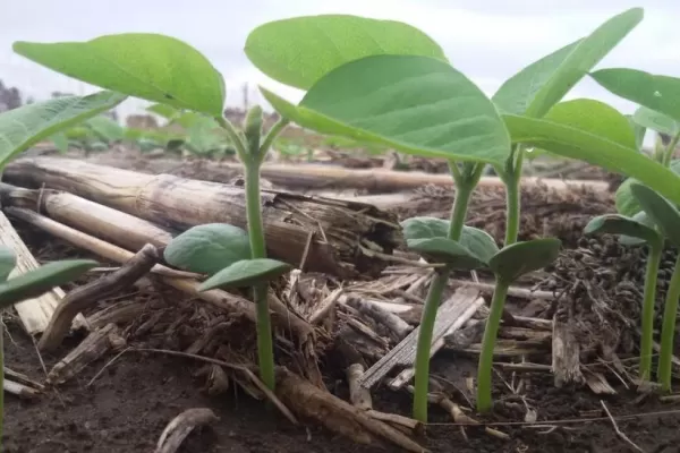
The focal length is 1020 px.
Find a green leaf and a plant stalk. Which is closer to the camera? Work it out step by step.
Green leaf: at (402, 108), depth ≈ 17.0 cm
Plant stalk: at (435, 300), depth ≈ 22.1 cm
Comparison: 17.0 < 22.1
Closer: green leaf
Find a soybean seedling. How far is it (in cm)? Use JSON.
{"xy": [197, 97], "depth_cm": 19.4}
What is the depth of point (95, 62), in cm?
18.7
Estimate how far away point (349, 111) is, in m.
0.17
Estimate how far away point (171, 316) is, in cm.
26.4
